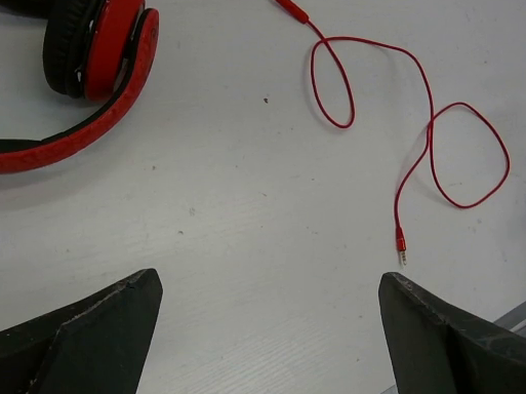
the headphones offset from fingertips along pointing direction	16.5cm.
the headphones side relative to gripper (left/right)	Left.
